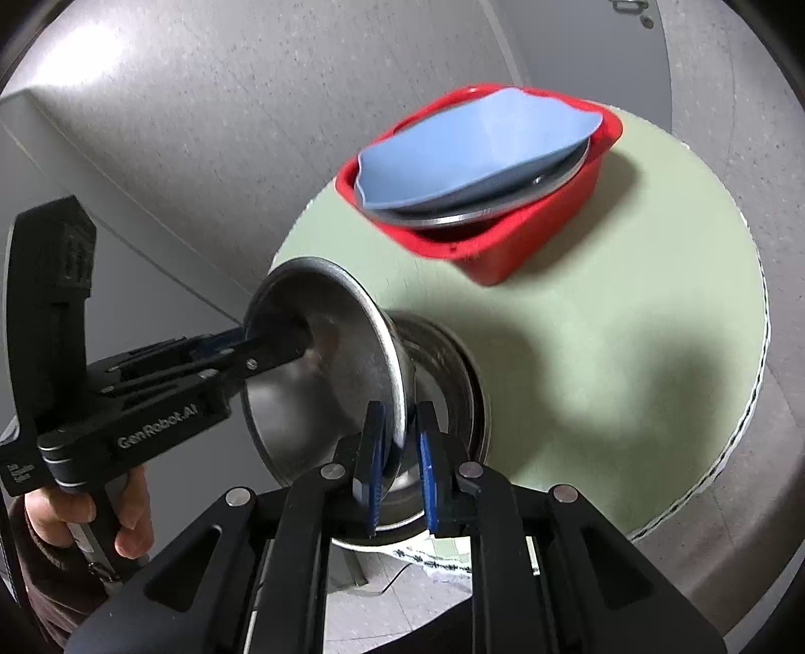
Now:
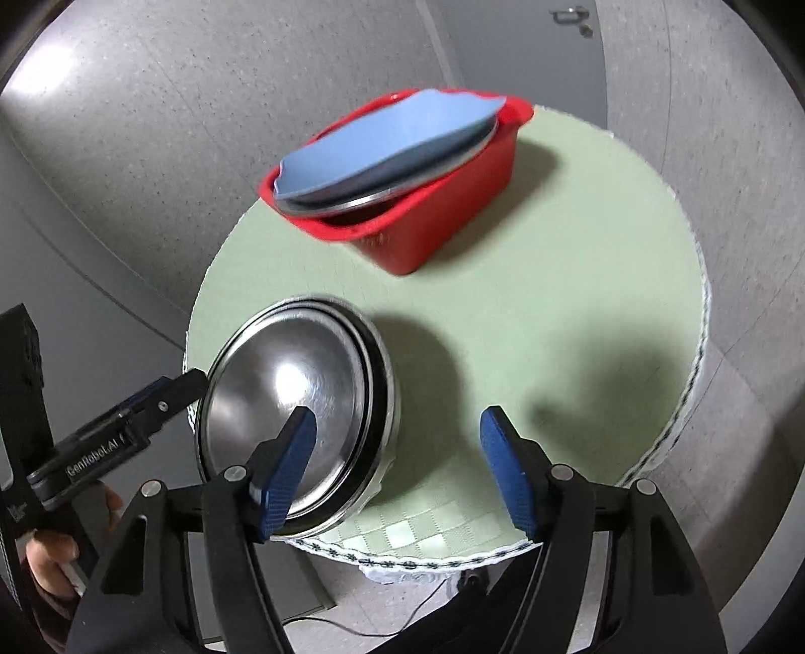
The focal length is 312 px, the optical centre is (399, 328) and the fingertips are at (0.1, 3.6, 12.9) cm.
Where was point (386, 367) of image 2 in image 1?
[479, 381]
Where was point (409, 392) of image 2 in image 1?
[497, 406]
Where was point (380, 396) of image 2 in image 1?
[479, 409]
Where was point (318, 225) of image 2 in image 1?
[411, 236]
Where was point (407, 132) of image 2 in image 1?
[494, 139]
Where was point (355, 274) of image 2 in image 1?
[438, 280]
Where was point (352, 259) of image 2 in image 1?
[436, 264]
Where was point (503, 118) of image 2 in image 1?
[595, 137]
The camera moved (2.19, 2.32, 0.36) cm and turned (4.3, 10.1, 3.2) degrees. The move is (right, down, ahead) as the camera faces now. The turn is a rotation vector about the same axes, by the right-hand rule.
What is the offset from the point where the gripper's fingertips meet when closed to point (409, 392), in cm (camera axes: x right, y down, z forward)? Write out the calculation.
In image 1: (497, 406)
Lens distortion: too large to triangulate
Depth: about 19.1 cm
Right of the camera = (x - centre x) * depth / focal length = (409 - 399) * 19.1 / 312 = 0.6 cm
Down from the camera = (y - centre y) * depth / focal length = (392 - 328) * 19.1 / 312 = 3.9 cm
From the fingertips = (right, down, depth) - fingertips = (0.6, 3.9, 19.1) - (0.1, 3.6, 12.9) = (0.5, 0.3, 6.2) cm
Between the fingers? no
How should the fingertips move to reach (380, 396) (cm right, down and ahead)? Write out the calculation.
In image 1: (479, 409)
Lens distortion: too large to triangulate
Depth: about 13.1 cm
Right of the camera = (x - centre x) * depth / focal length = (380 - 399) * 13.1 / 312 = -0.8 cm
Down from the camera = (y - centre y) * depth / focal length = (396 - 328) * 13.1 / 312 = 2.9 cm
From the fingertips = (right, down, depth) - fingertips = (-0.8, 2.9, 13.1) - (0.1, 3.6, 12.9) = (-0.9, -0.7, 0.2) cm
Between the fingers? yes
